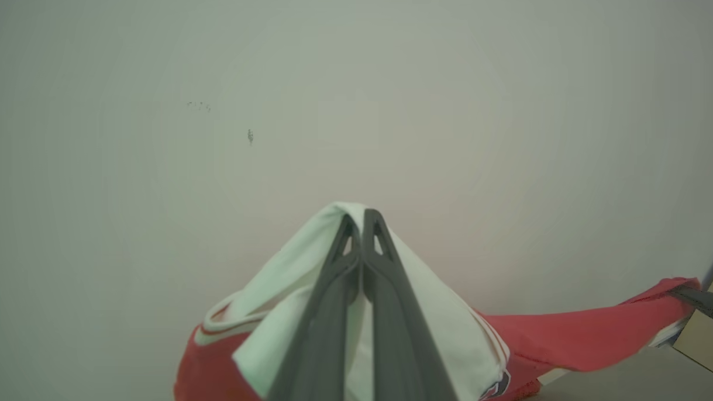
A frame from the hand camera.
- estimated 3D distance, the point at (161, 300) to the point at (471, 23): 0.35 metres
- depth of the point at (161, 300): 0.21 metres
- depth difference (the pale wall located at (356, 76) farther than the point at (59, 34)): 0.07 metres
- depth of the point at (471, 23): 0.25 metres
